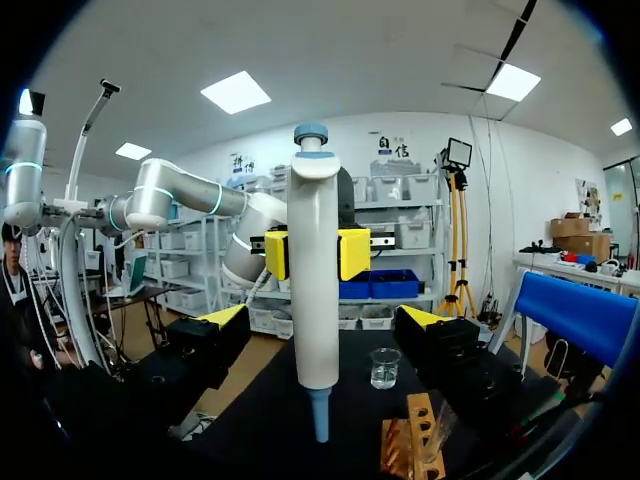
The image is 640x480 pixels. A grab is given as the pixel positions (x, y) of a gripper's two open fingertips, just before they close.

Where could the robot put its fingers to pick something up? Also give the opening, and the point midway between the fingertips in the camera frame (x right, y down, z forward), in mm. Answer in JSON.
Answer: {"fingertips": [[364, 364], [404, 365]], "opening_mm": 88, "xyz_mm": [132, 287, 382]}

